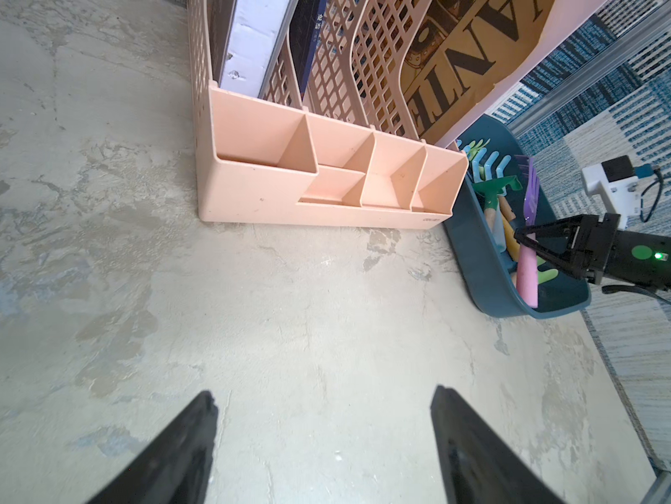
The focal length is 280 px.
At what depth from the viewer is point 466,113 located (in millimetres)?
315

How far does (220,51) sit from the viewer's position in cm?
25.9

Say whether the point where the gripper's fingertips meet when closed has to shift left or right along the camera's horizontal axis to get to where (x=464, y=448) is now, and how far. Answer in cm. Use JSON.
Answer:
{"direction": "right", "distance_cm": 3.7}

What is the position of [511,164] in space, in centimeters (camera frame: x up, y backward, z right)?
(17.3, -59.7, 37.0)

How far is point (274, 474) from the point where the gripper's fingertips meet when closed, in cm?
17.8

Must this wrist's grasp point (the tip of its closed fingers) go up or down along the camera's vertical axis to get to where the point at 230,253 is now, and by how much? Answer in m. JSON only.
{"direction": "up", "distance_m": 0.047}

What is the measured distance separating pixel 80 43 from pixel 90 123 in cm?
9.7

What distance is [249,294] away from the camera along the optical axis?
266mm

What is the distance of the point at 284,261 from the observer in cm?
29.6

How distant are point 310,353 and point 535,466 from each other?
332mm

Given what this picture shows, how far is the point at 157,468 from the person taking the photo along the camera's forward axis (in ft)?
0.21

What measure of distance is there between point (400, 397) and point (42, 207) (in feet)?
1.17

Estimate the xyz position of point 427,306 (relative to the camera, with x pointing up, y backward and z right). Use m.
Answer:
(-0.066, -0.371, 0.119)

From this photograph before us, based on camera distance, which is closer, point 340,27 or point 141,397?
point 141,397

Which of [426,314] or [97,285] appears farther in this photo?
[426,314]

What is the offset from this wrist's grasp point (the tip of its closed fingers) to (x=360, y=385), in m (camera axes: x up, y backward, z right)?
(-0.077, -0.191, 0.026)

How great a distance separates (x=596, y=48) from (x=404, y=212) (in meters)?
0.63

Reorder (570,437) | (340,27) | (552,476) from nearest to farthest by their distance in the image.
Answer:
(340,27)
(552,476)
(570,437)

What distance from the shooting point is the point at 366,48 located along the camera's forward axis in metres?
0.42

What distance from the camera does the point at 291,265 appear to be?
0.30 m

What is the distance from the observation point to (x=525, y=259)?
42.3 centimetres

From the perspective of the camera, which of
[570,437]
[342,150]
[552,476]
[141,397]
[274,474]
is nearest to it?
[141,397]

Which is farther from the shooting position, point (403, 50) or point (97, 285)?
point (403, 50)

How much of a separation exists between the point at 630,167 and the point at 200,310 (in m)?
0.53

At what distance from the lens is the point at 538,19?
0.806 feet

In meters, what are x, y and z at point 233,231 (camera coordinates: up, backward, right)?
(0.019, -0.281, -0.103)

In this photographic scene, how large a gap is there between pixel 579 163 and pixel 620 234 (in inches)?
17.58
